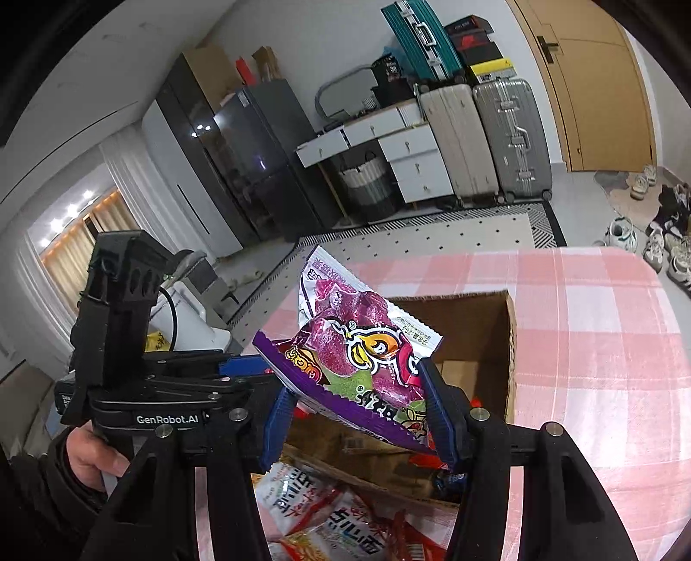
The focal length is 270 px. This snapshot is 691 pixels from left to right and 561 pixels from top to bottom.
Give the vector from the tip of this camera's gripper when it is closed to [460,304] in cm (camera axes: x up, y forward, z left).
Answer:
(3.1, 12.1, -10.1)

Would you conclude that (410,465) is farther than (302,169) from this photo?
No

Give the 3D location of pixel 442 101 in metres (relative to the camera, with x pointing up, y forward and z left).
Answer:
(1.233, 1.250, -0.533)

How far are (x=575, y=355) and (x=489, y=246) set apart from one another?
3.963 ft

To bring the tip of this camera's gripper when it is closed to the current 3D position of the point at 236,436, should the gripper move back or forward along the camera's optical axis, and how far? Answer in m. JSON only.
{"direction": "back", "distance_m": 0.063}

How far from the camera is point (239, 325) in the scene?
67.32 inches

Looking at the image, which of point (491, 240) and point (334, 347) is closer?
point (334, 347)

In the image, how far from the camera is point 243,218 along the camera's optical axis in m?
2.63

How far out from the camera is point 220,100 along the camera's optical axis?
5.612 feet

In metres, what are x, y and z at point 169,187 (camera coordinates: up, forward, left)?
(1.497, 2.656, 2.505)

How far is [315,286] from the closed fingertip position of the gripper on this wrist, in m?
0.05

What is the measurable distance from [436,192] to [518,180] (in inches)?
23.76

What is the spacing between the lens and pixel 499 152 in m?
1.33

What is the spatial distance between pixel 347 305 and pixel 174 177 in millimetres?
3664

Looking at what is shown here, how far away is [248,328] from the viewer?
162.1 centimetres

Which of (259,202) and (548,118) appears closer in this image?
(548,118)

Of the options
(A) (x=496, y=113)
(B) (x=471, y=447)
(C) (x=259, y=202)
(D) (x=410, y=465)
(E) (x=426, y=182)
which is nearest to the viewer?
(B) (x=471, y=447)

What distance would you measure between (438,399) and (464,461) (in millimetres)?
30

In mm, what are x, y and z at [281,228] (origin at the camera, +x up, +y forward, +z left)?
(692, 2470, 741)

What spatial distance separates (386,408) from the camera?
0.11m

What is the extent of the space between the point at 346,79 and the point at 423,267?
6.908ft

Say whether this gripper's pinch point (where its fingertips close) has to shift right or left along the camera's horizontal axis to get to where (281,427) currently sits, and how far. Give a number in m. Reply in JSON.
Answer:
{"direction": "left", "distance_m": 0.029}

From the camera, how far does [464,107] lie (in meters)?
1.22

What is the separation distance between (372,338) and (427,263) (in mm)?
423

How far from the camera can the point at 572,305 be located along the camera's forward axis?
0.26 meters

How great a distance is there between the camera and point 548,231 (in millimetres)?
1146

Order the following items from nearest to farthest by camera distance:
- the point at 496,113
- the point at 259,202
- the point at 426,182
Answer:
the point at 496,113 < the point at 426,182 < the point at 259,202
